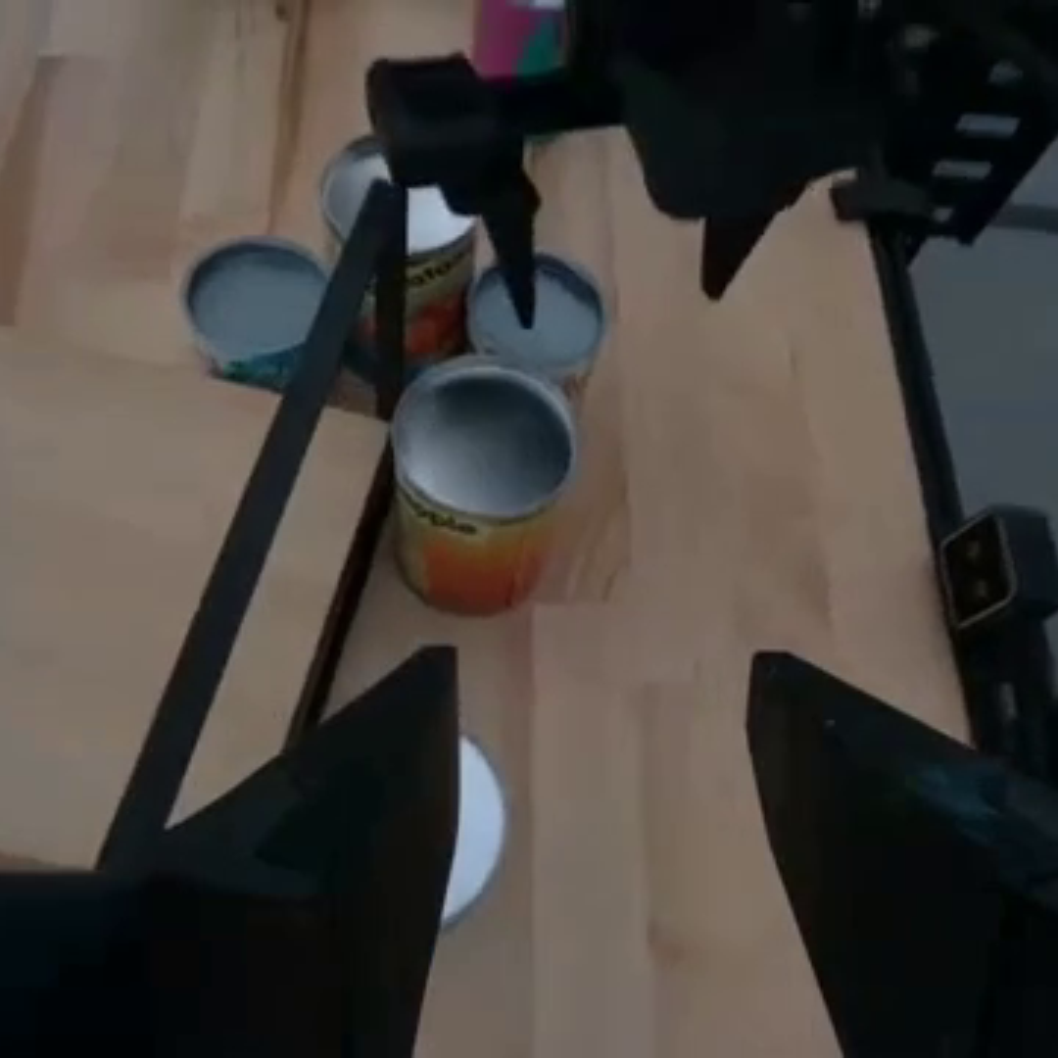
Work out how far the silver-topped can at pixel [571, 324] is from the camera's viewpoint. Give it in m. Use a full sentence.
The silver-topped can at pixel [571, 324] appears at a camera distance of 0.433 m.
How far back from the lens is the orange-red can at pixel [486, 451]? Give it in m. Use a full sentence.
The estimated depth of the orange-red can at pixel [486, 451] from the camera is 0.347 m.
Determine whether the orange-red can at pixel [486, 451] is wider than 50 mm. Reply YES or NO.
YES
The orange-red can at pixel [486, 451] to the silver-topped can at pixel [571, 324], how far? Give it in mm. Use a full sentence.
The actual distance between the orange-red can at pixel [486, 451] and the silver-topped can at pixel [571, 324] is close to 113 mm.
